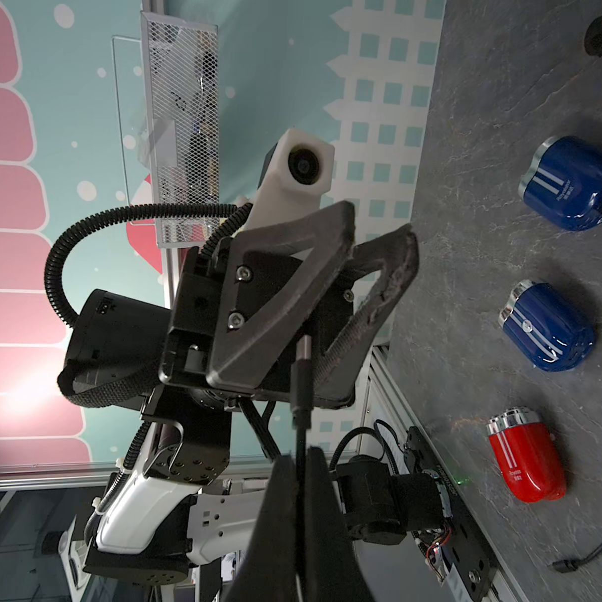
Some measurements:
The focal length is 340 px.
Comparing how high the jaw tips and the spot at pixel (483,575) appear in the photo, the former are higher.
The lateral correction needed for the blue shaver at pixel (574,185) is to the right.
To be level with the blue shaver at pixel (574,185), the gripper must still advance 19.6 cm.
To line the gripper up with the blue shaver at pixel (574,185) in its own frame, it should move 20.5 cm right and 4.2 cm up.
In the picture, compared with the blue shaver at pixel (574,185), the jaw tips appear lower.
